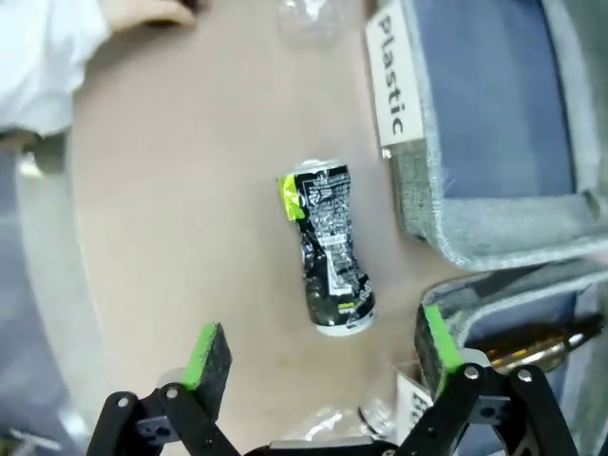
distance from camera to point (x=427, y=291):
30.0 centimetres
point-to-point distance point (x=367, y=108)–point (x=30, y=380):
202.5 centimetres
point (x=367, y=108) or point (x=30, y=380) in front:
point (x=367, y=108)
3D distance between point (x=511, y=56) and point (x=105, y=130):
40.8 centimetres
